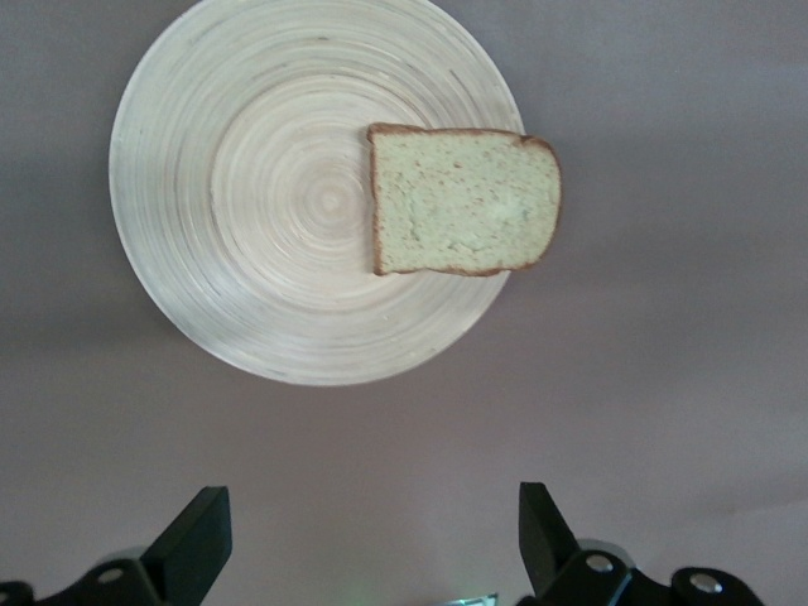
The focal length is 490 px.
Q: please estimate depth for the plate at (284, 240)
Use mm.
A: Roughly 394 mm from the viewpoint.
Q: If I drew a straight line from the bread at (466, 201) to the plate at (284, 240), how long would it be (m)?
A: I get 0.148 m.
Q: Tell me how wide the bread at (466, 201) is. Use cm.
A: That'd be about 14.1 cm.
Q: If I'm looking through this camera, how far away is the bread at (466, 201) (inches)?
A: 14.6 in or so.
